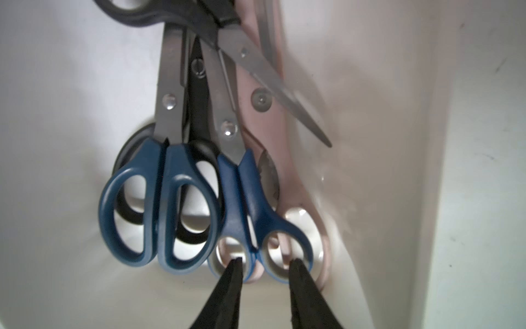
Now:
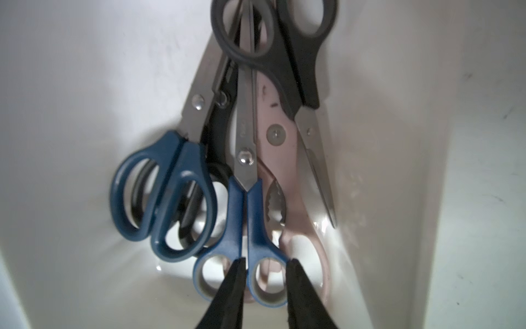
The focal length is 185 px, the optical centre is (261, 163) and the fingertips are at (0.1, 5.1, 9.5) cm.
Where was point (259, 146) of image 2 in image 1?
[242, 115]
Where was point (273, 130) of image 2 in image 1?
[258, 95]
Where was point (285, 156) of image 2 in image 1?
[272, 122]
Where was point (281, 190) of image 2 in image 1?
[271, 161]
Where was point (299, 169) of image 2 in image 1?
[289, 133]
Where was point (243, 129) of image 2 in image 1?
[223, 100]
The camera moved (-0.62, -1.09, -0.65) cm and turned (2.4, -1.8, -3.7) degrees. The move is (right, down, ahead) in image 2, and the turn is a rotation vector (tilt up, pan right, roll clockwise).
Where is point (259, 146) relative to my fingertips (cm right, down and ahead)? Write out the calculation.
Same point in image 1: (242, 115)
Lens distortion: small, but non-square pixels can throw off triangulation
Estimated depth ≈ 9.7 cm
Right of the camera = (x - centre x) × depth / focal length = (259 - 261) × 9.7 / 185 = -0.1 cm
Down from the camera = (y - centre y) × depth / focal length = (146 - 163) × 9.7 / 185 = -0.9 cm
Offset = (right, down, depth) - fingertips = (-0.1, -0.9, 9.7) - (0.1, 5.1, 9.5) = (-0.2, -6.0, 0.2) cm
Is that point where the fingertips would close? no
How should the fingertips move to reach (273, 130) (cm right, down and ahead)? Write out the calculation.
Same point in image 1: (258, 95)
Lens distortion: small, but non-square pixels can throw off triangulation
Estimated depth ≈ 9.8 cm
Right of the camera ≈ 0.6 cm
Down from the camera ≈ -1.6 cm
Offset = (right, down, depth) - fingertips = (0.6, -1.6, 9.8) - (0.1, 5.1, 9.5) = (0.5, -6.7, 0.3) cm
Is that point where the fingertips would close? no
